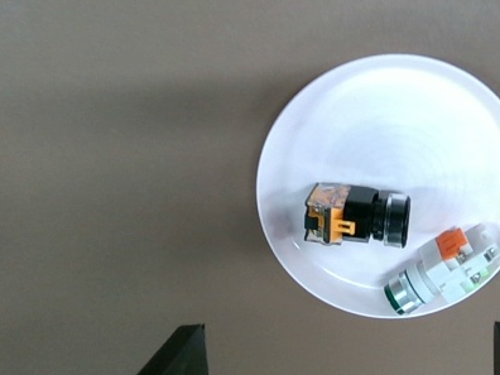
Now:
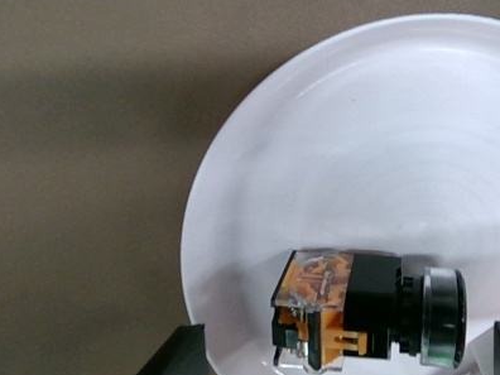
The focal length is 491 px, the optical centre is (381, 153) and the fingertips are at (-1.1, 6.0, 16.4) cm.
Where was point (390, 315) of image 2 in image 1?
[368, 214]
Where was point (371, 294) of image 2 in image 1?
[358, 203]
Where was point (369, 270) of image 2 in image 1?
[358, 192]
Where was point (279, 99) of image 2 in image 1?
[314, 96]
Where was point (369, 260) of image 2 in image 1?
[359, 188]
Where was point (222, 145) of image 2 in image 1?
[282, 121]
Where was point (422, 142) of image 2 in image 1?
[394, 124]
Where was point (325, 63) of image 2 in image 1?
[340, 77]
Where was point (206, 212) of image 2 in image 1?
[270, 158]
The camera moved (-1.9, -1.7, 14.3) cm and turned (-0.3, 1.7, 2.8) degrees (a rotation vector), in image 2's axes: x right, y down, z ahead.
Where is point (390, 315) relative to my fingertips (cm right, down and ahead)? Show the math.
Same point in image 1: (368, 214)
Lens distortion: small
Corrected for the turn = (368, 214) rotated by (0.3, -1.7, -2.8) degrees = (356, 212)
Disparity in y = 212 - 315 = -103 px
Pixels from centre = 212 - 153 = 59 px
Depth = (focal length · move down - pixels from centre · move ahead) / disparity = (491 · (-1.7) - 59 · 14.3) / (-103) = (-834.7 - 843.7) / (-103) = -1678.4 / (-103) = 16.3 cm
Right of the camera = (x - centre x) · depth / focal length = (390 - 381) · 16.3 / 491 = 0.3 cm
Down from the camera = (y - centre y) · depth / focal length = (315 - 153) · 16.3 / 491 = 5.4 cm
From the fingertips = (right, down, depth) - fingertips = (0.3, 5.4, 16.3) - (-1.1, 6.0, 16.4) = (1.4, -0.6, -0.1) cm
Between the fingers? yes
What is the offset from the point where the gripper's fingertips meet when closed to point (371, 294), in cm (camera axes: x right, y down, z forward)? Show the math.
Same point in image 1: (358, 203)
Lens distortion: small
Corrected for the turn = (358, 203) rotated by (0.3, -1.7, -2.8) degrees = (346, 202)
Disparity in y = 202 - 294 = -92 px
Pixels from centre = 202 - 153 = 49 px
Depth = (focal length · move down - pixels from centre · move ahead) / disparity = (491 · (-1.7) - 49 · 14.3) / (-92) = (-834.7 - 700.7) / (-92) = -1535.4 / (-92) = 16.7 cm
Right of the camera = (x - centre x) · depth / focal length = (371 - 381) · 16.7 / 491 = -0.3 cm
Down from the camera = (y - centre y) · depth / focal length = (294 - 153) · 16.7 / 491 = 4.8 cm
From the fingertips = (right, down, depth) - fingertips = (-0.3, 4.8, 16.7) - (-1.1, 6.0, 16.4) = (0.8, -1.2, 0.3) cm
Between the fingers? maybe
